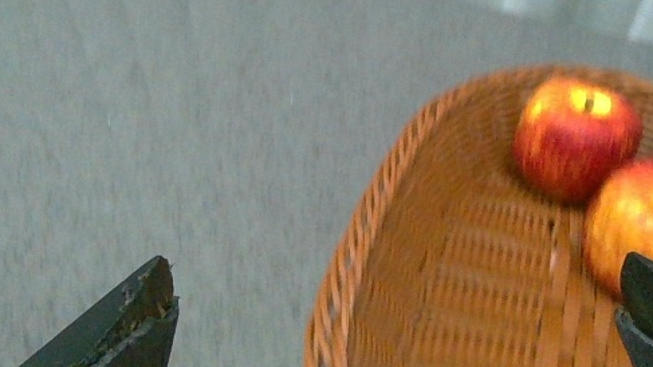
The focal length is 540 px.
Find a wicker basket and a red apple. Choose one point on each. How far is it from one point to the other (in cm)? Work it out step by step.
Wicker basket: pixel (463, 342), depth ≈ 26.9 cm
Red apple: pixel (578, 131), depth ≈ 29.5 cm
Gap in the image plane ≈ 12.8 cm
Depth gap = 29.5 - 26.9 = 2.6 cm
Distance = √(gap in the image plane² + depth gap²) = √(12.8² + 2.6²) = 13.1 cm
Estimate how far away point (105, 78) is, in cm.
47.2
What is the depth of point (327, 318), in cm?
21.8
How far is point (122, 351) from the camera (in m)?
0.078
